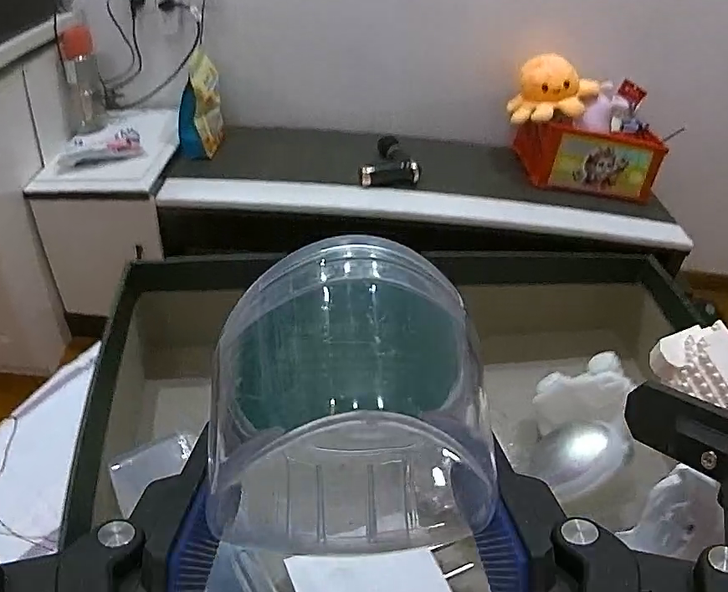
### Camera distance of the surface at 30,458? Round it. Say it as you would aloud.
eight inches

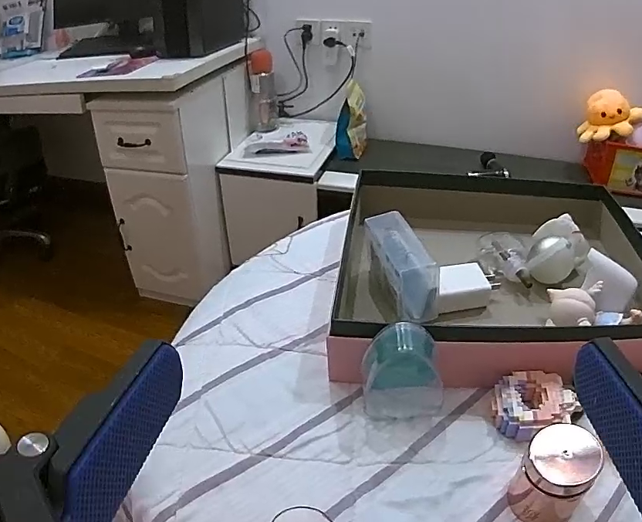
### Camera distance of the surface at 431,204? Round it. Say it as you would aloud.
nineteen inches

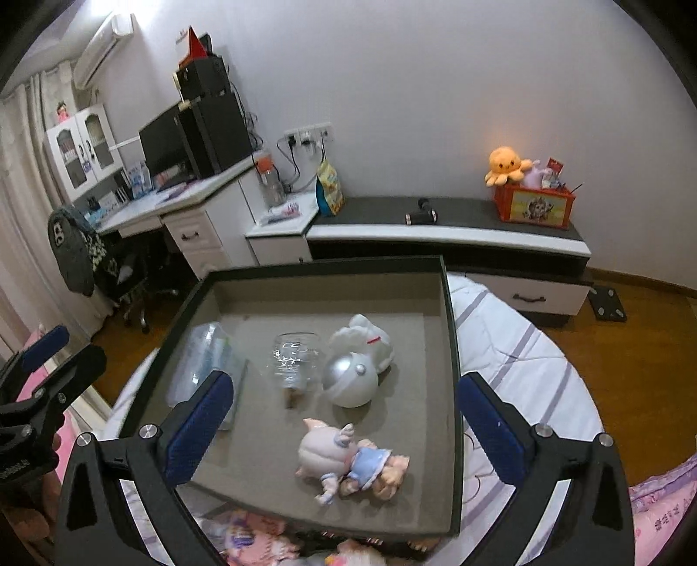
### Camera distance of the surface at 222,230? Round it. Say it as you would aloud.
forty inches

